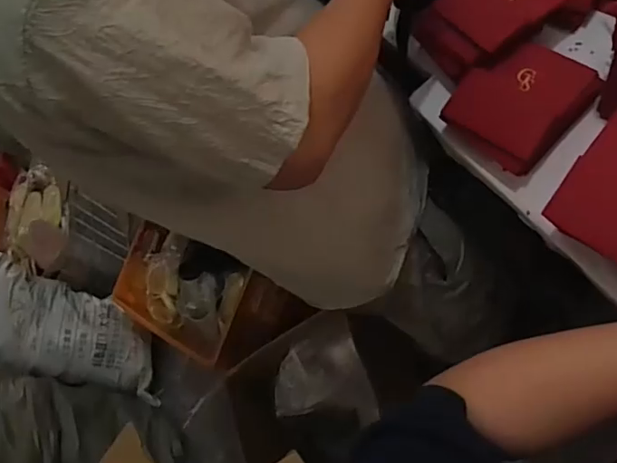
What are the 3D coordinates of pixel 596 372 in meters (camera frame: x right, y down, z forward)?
(0.155, 0.082, 0.272)

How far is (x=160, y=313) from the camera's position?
176.3 cm

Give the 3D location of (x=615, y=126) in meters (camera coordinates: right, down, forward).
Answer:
(0.298, -0.105, 0.479)

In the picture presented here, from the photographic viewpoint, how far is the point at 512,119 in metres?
0.574

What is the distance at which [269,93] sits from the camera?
0.394 metres

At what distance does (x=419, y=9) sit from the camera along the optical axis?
0.767m

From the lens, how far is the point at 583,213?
0.471 m

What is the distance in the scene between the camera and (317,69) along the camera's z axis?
43.4 cm

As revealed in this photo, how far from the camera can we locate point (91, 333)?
2055mm

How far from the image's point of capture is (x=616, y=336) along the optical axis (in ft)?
0.897

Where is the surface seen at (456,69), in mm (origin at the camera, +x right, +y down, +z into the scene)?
(182, -207, 669)

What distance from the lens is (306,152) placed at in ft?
1.437
